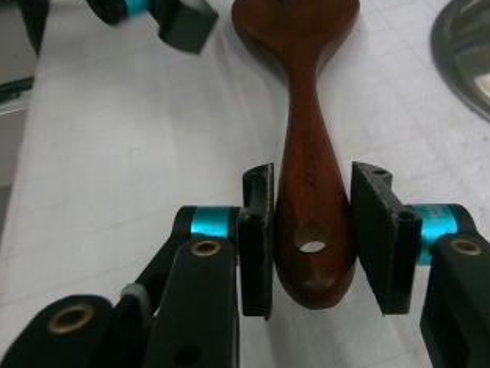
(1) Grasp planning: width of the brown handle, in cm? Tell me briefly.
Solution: Probably around 1.7cm.
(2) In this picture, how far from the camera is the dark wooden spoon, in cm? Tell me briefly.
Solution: 17.1cm.
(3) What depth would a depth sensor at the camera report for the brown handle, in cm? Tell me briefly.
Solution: It's roughly 7.8cm from the lens.
